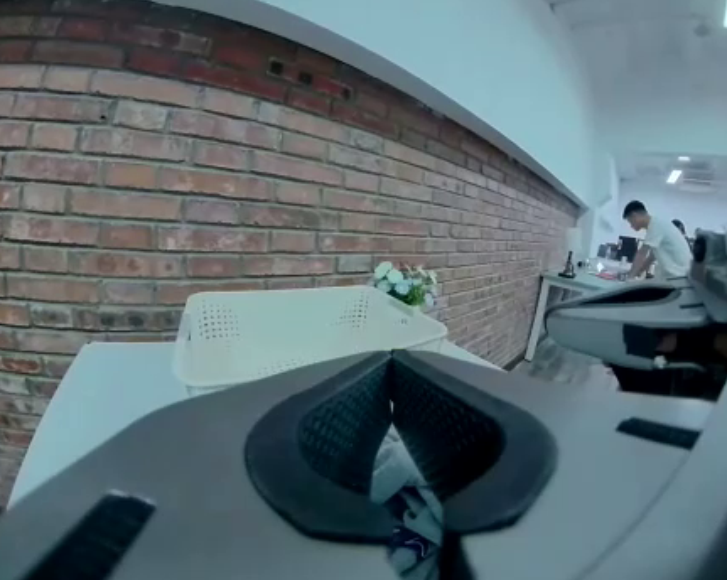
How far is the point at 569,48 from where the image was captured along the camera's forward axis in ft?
3.327

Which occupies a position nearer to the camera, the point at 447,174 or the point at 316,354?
the point at 316,354

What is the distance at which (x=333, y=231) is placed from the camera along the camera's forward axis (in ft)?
2.086

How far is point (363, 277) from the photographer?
0.734m

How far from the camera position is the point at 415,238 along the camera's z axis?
0.809m

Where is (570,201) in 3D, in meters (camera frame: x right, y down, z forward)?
(2.002, -0.771, 1.885)

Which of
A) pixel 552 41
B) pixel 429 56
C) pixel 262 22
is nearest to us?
pixel 262 22

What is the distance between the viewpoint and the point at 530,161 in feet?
3.178

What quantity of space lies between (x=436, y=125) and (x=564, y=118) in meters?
1.242

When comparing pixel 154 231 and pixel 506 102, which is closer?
pixel 154 231

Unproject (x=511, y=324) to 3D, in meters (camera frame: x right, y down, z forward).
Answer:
(0.964, 0.261, 1.537)

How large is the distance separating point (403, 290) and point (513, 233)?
3.268ft

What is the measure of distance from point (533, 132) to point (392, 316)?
44.65 inches

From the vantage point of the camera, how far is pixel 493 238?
110.8 cm

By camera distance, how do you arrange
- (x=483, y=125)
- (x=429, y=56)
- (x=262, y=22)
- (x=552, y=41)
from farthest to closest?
(x=552, y=41)
(x=483, y=125)
(x=429, y=56)
(x=262, y=22)

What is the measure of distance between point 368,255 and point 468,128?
65.7 centimetres

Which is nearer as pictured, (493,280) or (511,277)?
(493,280)

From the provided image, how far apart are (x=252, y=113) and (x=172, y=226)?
11.23 inches

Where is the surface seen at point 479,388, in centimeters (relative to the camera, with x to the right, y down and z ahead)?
(3.8, 3.4, 8.0)

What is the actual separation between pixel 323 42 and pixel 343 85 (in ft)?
0.456

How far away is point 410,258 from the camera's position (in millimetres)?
821

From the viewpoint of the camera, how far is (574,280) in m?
1.472

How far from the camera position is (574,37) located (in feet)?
3.504
